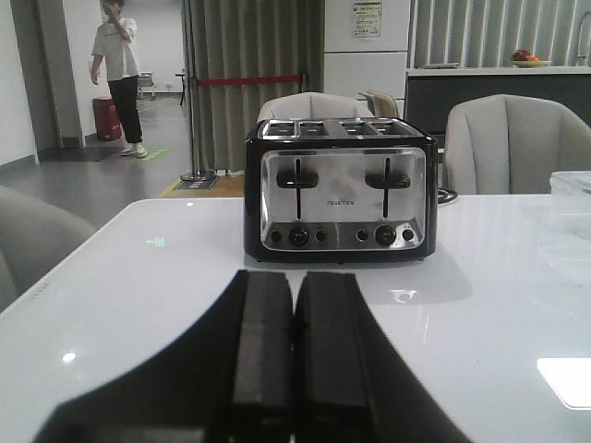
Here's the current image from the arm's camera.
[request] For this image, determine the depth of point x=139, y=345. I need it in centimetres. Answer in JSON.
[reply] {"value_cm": 45.2}
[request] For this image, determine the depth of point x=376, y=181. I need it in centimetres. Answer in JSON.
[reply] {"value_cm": 56.9}
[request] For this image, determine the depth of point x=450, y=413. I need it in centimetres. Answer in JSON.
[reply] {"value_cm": 35.7}
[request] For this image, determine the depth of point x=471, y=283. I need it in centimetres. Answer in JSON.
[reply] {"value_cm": 56.5}
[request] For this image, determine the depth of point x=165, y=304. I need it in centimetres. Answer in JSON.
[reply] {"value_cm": 52.8}
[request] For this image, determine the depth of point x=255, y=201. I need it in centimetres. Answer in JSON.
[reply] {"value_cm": 59.1}
